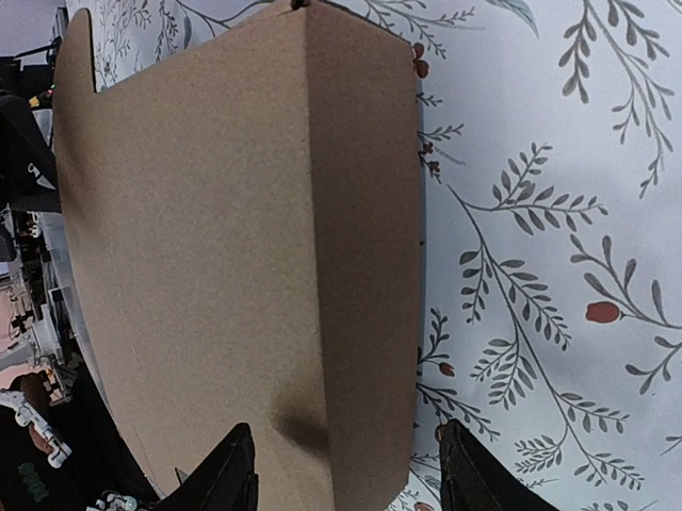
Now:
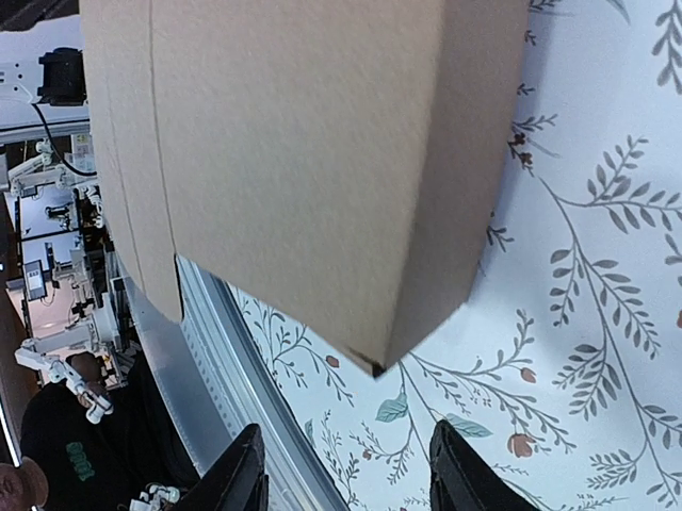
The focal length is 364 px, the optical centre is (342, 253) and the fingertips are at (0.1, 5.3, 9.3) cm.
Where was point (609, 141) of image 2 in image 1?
[513, 148]
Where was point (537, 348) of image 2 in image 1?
[452, 344]
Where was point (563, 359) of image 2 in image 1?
[478, 353]
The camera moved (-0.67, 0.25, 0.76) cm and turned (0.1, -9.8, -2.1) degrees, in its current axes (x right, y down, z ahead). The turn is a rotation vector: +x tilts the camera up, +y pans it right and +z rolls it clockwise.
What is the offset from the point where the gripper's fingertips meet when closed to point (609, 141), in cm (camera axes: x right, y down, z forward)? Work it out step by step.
Same point in image 1: (513, 148)
Lens distortion: too large to triangulate
Depth: about 8.0 cm
Right of the camera: about 7.5 cm
Down from the camera: about -3.2 cm
From the fingertips = (right, down, depth) - fingertips = (7.5, -3.2, 8.0) - (0.1, 5.3, 9.3) = (7.4, -8.5, -1.3) cm
Between the fingers? no
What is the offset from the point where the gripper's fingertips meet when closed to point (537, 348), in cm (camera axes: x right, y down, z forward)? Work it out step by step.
Same point in image 1: (452, 344)
Lens distortion: too large to triangulate
Depth: about 10.8 cm
Right of the camera: about 6.6 cm
Down from the camera: about 3.2 cm
From the fingertips = (right, down, depth) - fingertips = (6.6, 3.2, 10.8) - (0.1, 5.3, 9.3) = (6.5, -2.1, 1.5) cm
Between the fingers? no
